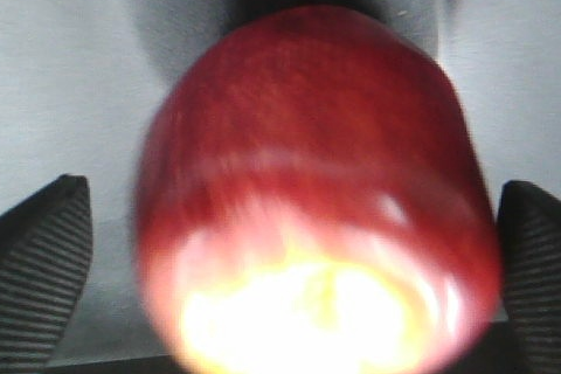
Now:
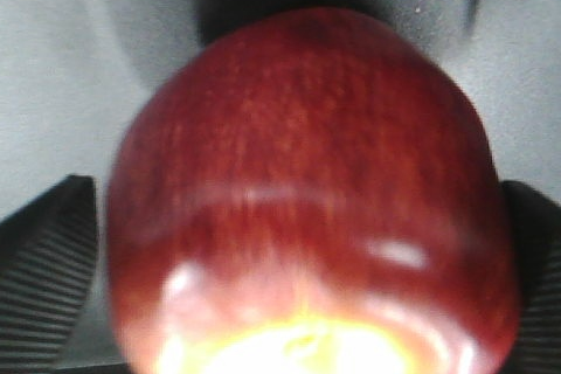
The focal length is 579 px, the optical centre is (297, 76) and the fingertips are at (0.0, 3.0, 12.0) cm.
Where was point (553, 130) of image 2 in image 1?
[530, 125]
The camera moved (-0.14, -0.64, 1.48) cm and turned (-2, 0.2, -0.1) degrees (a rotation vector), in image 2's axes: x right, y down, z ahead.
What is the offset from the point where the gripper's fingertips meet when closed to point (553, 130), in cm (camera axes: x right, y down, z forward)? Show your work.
In image 1: (530, 125)
Lens distortion: small
Corrected for the turn = (530, 125) rotated by (2, -0.2, 0.1) degrees = (527, 105)
Shift in x = 527 - 553 = -26 px
Pixels from centre = 527 - 297 = 230 px
Depth = (focal length * move right - pixels from centre * move ahead) / shift = (579 * (-0.14) - 230 * 1.48) / (-26) = (-81.06 - 340.4) / (-26) = -421.46 / (-26) = 16.2 cm
Right of the camera = (x - centre x) * depth / focal length = (553 - 297) * 16.2 / 579 = 7.2 cm
Down from the camera = (y - centre y) * depth / focal length = (130 - 76) * 16.2 / 579 = 1.5 cm
From the fingertips = (right, down, depth) - fingertips = (7.2, 1.5, 16.2) - (0.0, 3.0, 12.0) = (7.2, -1.5, 4.2) cm
Would closing now pinch that exact spot? no
